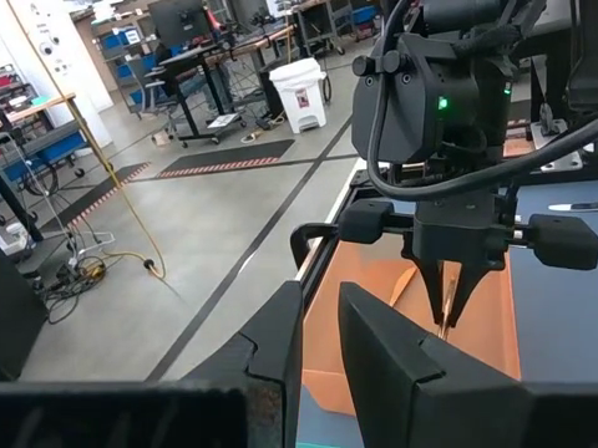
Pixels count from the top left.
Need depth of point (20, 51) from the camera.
The camera is 455.2 cm from point (20, 51).

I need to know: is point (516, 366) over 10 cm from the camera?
yes

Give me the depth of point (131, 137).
Its depth is about 551.8 cm.

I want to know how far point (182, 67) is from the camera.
About 409.9 cm.

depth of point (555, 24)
It's about 79.3 cm away.

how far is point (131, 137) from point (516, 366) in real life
About 592.0 cm.

